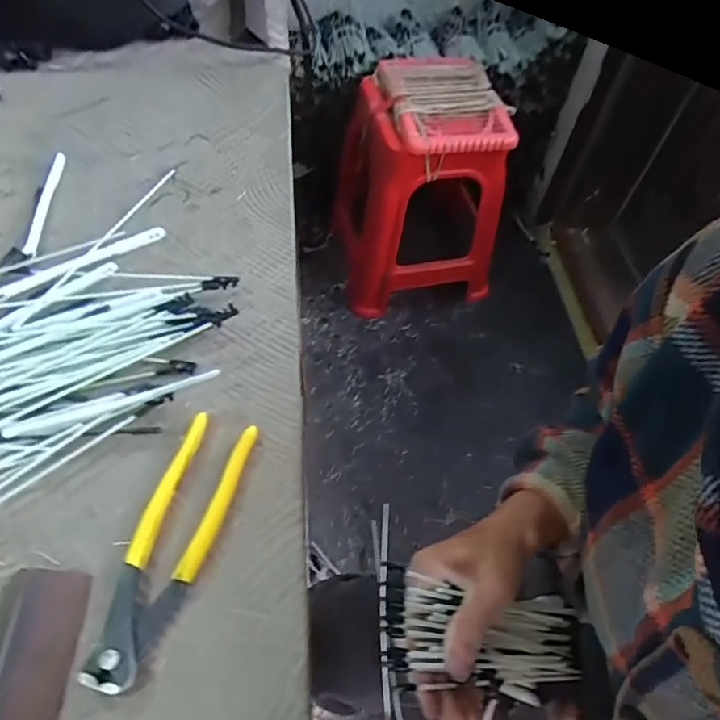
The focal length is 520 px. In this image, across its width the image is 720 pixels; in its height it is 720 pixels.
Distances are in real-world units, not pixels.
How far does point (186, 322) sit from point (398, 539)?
2.689ft

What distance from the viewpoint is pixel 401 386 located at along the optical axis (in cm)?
133.6

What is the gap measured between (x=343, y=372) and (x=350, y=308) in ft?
0.845

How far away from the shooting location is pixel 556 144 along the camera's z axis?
4.575ft

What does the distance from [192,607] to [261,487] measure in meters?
0.081

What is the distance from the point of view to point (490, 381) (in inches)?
52.75

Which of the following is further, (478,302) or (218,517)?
(478,302)

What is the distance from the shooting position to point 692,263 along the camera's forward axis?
27.5 centimetres

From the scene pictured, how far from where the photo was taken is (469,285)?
56.01 inches

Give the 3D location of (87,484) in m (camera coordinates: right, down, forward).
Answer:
(-0.181, 0.083, 0.347)

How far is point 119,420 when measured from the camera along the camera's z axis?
0.358m

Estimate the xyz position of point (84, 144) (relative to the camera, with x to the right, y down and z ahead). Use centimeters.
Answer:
(-29.8, -23.2, 56.2)

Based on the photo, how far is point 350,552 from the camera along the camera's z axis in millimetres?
1095

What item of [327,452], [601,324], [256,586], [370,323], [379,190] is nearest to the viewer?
[256,586]

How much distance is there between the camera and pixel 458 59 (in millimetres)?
1133

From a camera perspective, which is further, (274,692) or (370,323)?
(370,323)

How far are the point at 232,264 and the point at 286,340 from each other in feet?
0.336

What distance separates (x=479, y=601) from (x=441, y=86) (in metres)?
1.068

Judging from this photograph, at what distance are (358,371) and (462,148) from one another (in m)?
0.579

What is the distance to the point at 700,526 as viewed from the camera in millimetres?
199

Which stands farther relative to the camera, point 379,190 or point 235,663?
point 379,190

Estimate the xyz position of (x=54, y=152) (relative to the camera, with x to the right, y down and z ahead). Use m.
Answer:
(-0.316, -0.214, 0.538)

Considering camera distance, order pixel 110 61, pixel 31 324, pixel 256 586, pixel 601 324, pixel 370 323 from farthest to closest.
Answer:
pixel 601 324 → pixel 370 323 → pixel 110 61 → pixel 31 324 → pixel 256 586
